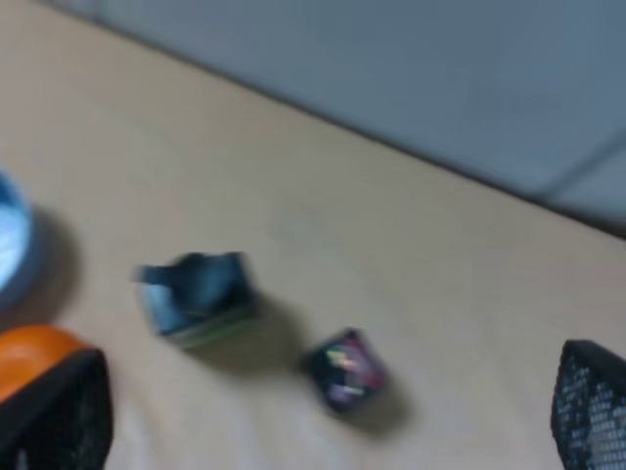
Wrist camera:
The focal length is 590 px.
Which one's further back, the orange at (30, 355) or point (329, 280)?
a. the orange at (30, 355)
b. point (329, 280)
b. point (329, 280)
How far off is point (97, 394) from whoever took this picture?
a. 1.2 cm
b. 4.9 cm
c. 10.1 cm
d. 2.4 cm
c. 10.1 cm
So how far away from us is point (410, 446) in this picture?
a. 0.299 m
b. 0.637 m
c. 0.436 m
c. 0.436 m
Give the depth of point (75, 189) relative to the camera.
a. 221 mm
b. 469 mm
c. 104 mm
b. 469 mm
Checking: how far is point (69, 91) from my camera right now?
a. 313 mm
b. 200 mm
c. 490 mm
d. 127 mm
c. 490 mm
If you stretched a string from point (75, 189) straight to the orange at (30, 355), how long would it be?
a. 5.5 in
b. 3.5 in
a. 5.5 in
